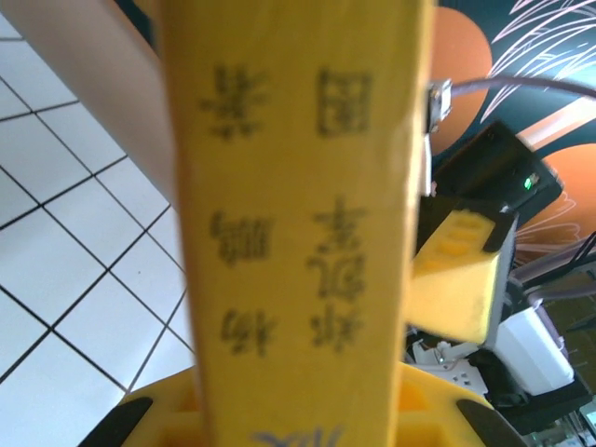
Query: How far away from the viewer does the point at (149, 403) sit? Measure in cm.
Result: Approximately 6.3 centimeters.
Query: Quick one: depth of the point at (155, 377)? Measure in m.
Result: Approximately 0.416 meters.
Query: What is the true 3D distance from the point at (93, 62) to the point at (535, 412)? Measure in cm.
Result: Approximately 77.6 centimeters.
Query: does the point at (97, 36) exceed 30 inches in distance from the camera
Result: No.
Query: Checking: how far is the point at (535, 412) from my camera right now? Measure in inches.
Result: Approximately 15.9 inches.
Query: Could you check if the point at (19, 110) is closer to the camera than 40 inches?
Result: Yes.
